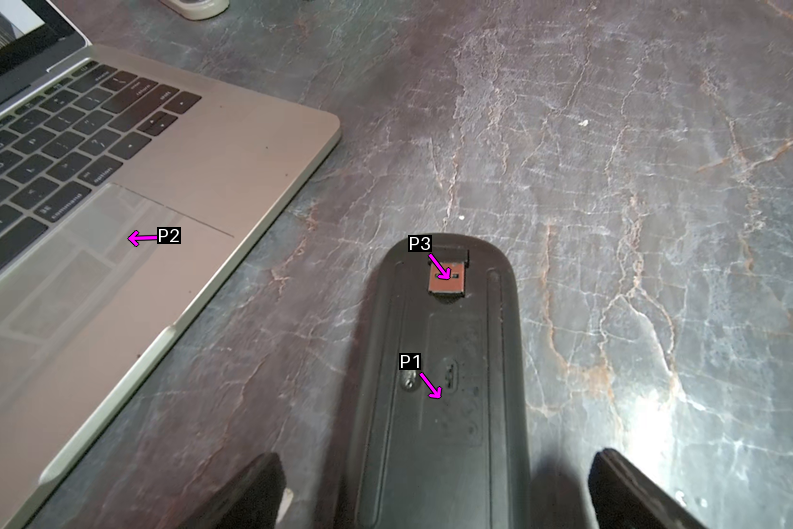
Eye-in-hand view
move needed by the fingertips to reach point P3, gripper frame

4 mm to the right, 39 mm up and 38 mm forward to reach point P3.

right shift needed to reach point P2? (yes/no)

no

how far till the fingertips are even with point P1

About 8 mm, forward only.

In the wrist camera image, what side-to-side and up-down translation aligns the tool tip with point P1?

About 0 mm to the right and 18 mm up.

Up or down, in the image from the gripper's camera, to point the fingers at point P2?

I'd say up.

